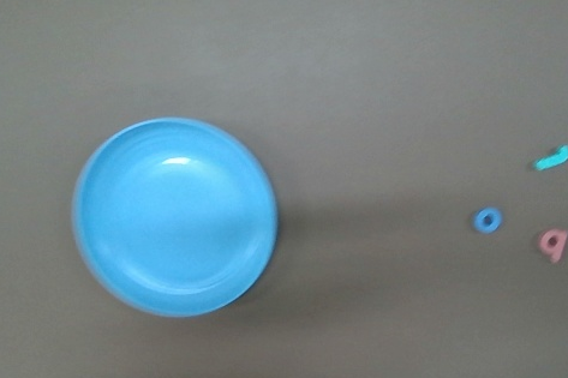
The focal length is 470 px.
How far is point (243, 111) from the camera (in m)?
0.454
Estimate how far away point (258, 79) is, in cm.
44.7
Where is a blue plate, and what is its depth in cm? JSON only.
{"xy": [175, 220], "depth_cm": 47.5}
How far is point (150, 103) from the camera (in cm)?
45.4
